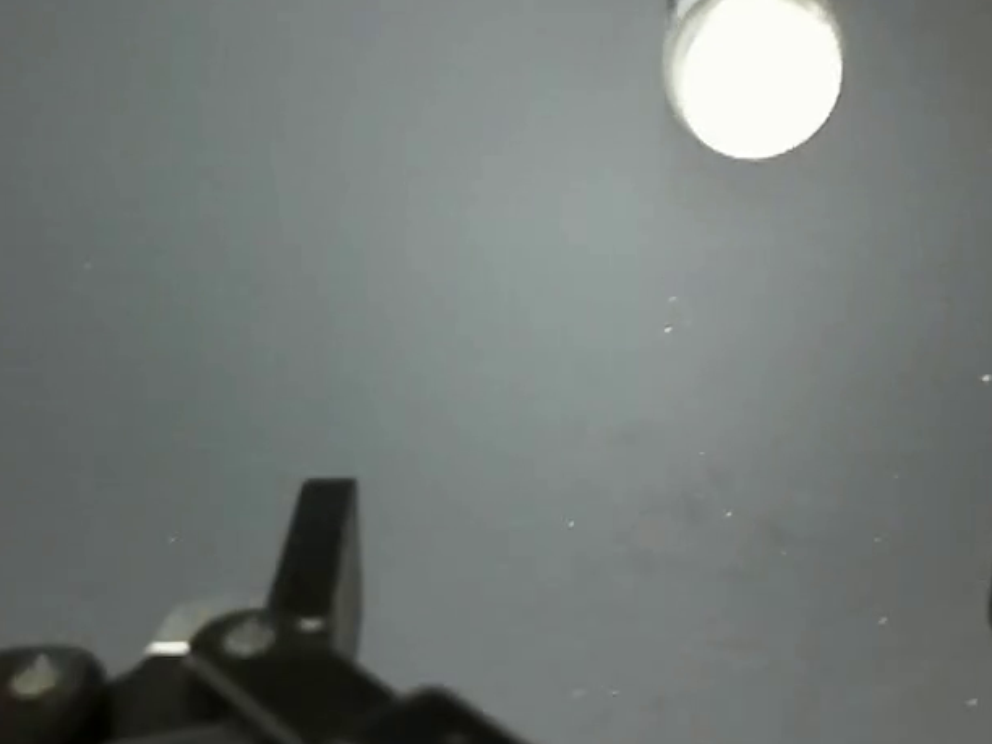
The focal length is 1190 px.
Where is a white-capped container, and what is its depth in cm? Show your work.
Location: (756, 65)
Endpoints: (663, 56), (842, 56)
Size in the image = 842 − 663 = 179 px
Actual size ≈ 4.8 cm
Distance = focal length × actual size ÷ size in the image = 1190 × 4.8 ÷ 179 = 31.9 cm
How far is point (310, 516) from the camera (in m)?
0.142
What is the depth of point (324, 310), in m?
0.482
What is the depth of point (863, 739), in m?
0.528
